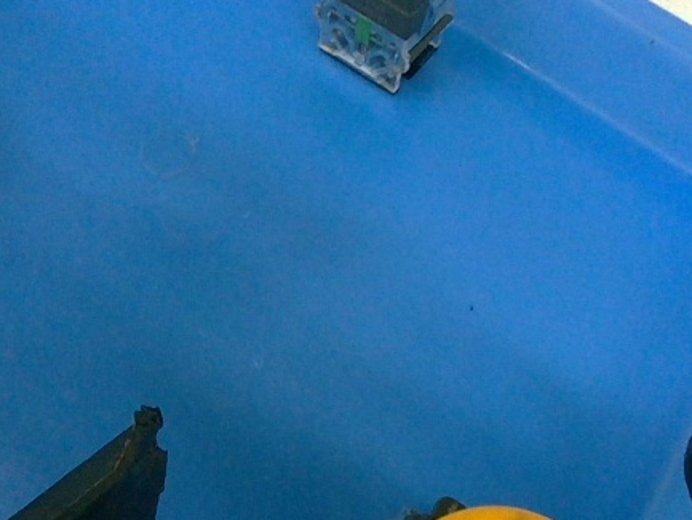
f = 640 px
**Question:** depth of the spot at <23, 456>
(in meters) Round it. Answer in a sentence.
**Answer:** In camera coordinates, the spot at <23, 456> has a depth of 0.16 meters.

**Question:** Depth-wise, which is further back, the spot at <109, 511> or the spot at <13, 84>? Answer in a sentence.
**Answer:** Depth comparison of the spot at <109, 511> and the spot at <13, 84>: the farther is the spot at <13, 84>.

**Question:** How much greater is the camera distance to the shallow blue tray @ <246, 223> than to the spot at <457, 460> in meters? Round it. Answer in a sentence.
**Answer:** Relative to the spot at <457, 460>, the shallow blue tray @ <246, 223> is further back by 0.03 meters.

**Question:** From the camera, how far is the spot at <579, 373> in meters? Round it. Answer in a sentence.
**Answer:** In camera coordinates, the spot at <579, 373> has a depth of 0.18 meters.

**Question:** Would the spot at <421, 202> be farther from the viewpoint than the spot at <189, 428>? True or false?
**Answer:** true

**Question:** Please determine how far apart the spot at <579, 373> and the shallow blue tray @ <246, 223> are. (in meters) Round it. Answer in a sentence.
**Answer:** The Euclidean distance from the spot at <579, 373> to the shallow blue tray @ <246, 223> measures 0.10 meters.

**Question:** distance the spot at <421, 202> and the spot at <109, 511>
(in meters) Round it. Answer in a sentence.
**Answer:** The vector from the spot at <421, 202> to the spot at <109, 511> has a length of 0.14 meters.

